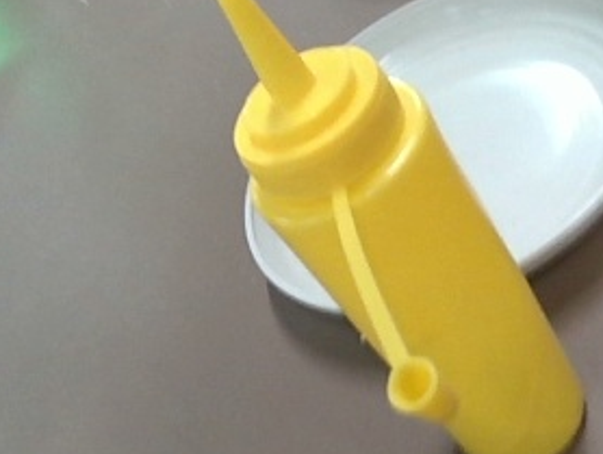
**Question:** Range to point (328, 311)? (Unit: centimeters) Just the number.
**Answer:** 34.6

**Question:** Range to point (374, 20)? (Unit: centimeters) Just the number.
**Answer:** 50.8

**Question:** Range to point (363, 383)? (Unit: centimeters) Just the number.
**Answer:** 33.3

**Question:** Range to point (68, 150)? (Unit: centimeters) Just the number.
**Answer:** 60.5

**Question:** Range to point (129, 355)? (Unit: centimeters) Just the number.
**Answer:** 42.8

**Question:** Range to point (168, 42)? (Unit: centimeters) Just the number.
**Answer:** 63.1

